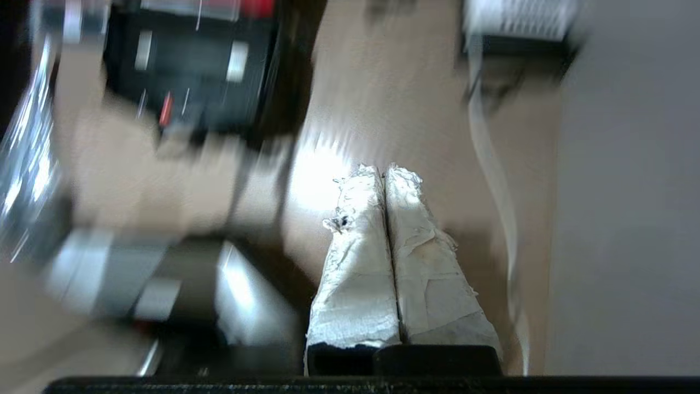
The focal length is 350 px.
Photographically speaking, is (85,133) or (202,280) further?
(85,133)

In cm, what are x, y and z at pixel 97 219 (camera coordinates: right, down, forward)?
(-58.0, 4.8, 79.4)

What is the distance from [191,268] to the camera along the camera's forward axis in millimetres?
525

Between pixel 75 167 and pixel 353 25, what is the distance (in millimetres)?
701

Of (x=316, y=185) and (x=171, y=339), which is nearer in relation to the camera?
(x=171, y=339)

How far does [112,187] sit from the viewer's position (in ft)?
2.59

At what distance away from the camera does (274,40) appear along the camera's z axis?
60.9cm

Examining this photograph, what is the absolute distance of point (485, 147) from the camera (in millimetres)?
743

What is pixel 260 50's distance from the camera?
61.3cm

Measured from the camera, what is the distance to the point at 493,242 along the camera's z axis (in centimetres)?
73.6

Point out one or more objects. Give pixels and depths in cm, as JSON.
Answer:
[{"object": "bag", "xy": [29, 164], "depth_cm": 75.0}]

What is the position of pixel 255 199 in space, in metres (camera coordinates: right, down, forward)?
(-0.213, 0.002, 0.773)

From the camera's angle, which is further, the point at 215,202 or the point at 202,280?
the point at 215,202

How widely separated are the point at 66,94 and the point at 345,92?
0.62 metres

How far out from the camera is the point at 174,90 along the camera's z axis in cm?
62.8

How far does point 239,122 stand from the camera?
0.63 m

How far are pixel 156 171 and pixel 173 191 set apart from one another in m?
0.06

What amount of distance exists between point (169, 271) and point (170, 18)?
440 millimetres
